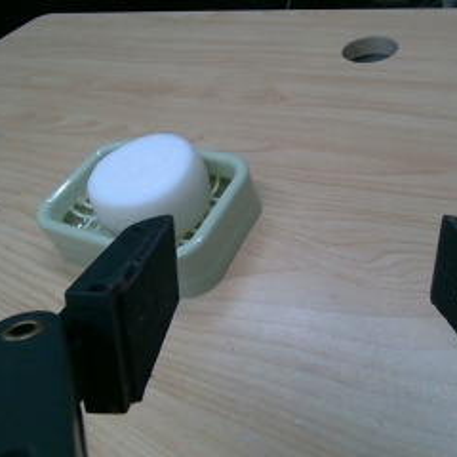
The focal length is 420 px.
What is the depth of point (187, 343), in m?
0.210
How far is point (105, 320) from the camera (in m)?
0.067
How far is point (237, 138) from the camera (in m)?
0.322
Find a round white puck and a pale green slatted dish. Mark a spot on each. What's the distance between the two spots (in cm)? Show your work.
Round white puck: pixel (149, 179), depth: about 22.0 cm
Pale green slatted dish: pixel (237, 223), depth: about 23.7 cm
Difference in the image plane: about 5.1 cm
Depth difference = 23.7 - 22.0 = 1.7 cm
Distance = sqrt(difference in the image plane^2 + depth difference^2) = sqrt(5.1^2 + 1.7^2) = 5.4 cm
